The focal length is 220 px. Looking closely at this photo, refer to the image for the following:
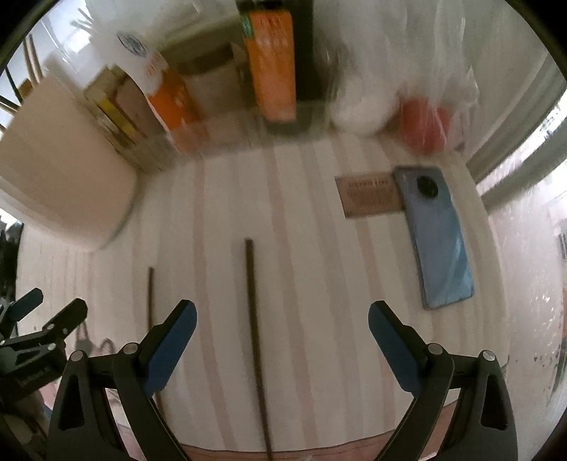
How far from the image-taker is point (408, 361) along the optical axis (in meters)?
0.060

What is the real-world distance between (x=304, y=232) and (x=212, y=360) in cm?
14.9

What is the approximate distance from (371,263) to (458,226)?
0.120m

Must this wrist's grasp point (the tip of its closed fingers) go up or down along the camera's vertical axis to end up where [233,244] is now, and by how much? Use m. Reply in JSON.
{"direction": "up", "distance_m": 0.034}

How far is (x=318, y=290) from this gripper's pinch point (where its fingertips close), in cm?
6.4

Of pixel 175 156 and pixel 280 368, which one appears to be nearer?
pixel 280 368

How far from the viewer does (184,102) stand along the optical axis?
181 millimetres

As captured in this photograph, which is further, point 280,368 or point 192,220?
point 192,220

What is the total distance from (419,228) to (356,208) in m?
0.069

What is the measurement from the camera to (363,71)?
4.46 inches

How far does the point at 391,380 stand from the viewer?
0.156 m

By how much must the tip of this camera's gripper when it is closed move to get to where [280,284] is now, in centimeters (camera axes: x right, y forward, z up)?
(-0.2, 6.0, -0.1)

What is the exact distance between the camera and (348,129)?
0.212 meters

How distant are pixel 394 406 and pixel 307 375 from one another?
0.333ft

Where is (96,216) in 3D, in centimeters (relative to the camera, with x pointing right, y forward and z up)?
(-21.1, 18.2, 3.0)

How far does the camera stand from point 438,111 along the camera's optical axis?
0.116 m

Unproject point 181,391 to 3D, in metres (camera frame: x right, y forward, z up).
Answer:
(-0.101, 0.167, -0.152)

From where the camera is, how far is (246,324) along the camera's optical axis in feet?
0.603

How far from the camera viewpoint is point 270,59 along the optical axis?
127 millimetres

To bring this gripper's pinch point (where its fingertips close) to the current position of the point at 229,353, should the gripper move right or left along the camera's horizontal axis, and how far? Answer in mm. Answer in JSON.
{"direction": "left", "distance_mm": 47}

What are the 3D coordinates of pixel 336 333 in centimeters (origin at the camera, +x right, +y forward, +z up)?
(4.8, 17.3, -7.9)

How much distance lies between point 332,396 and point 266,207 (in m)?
0.190

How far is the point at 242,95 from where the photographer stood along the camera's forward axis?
0.590ft

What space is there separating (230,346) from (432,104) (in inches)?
10.53
